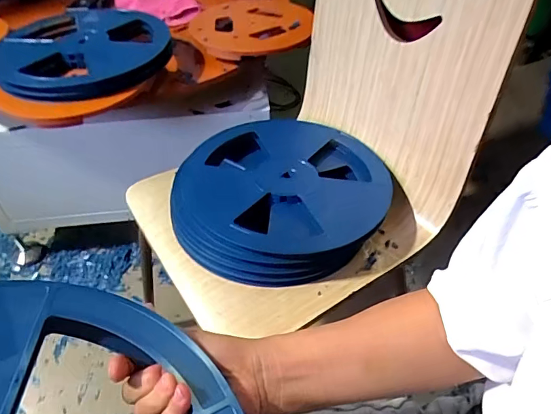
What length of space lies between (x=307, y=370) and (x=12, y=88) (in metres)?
0.66

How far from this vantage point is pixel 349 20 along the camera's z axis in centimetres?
70.5

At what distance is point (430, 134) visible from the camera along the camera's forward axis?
638mm

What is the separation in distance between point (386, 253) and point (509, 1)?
35.8cm

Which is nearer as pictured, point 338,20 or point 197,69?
point 338,20

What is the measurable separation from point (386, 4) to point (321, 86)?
0.646ft

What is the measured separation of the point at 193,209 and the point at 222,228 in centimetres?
5.7

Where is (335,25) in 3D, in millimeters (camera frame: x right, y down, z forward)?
(103, -310, 728)

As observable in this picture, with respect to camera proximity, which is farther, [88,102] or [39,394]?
[39,394]

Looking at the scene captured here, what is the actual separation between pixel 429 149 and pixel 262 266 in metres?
0.31

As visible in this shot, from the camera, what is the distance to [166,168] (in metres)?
1.02

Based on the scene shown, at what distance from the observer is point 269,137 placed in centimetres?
74.5

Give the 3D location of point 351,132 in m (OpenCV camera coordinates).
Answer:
(0.136, -0.134, 0.768)

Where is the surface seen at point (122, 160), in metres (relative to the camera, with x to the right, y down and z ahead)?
(-0.344, -0.106, 0.971)

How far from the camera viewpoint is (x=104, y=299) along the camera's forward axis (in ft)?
1.12

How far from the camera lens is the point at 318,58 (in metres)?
0.77

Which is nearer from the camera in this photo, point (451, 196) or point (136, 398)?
point (136, 398)

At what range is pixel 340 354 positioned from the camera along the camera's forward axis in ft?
1.17

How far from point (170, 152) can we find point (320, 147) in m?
0.40

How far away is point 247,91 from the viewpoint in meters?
0.92

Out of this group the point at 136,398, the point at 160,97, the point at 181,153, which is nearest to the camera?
the point at 136,398

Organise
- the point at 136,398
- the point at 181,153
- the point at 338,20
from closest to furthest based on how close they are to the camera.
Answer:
the point at 136,398 → the point at 338,20 → the point at 181,153

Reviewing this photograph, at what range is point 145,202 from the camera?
2.355 ft
